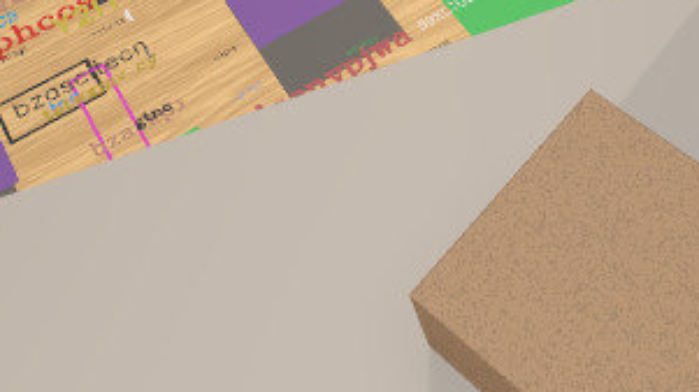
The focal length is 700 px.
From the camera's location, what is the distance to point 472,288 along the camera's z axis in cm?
20.8

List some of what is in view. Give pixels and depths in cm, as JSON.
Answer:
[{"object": "box", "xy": [656, 325], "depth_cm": 19.4}]

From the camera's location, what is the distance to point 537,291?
0.670 feet

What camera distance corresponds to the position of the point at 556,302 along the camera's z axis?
0.663ft

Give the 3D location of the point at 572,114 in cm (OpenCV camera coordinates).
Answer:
(7.5, -2.7, 22.2)

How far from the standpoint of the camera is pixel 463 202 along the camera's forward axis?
0.319 m

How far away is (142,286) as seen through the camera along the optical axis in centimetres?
33.2

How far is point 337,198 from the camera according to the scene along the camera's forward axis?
1.086ft

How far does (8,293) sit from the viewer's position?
0.342 meters

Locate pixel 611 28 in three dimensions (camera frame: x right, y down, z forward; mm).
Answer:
(136, -86, 339)

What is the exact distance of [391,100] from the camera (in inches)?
13.58
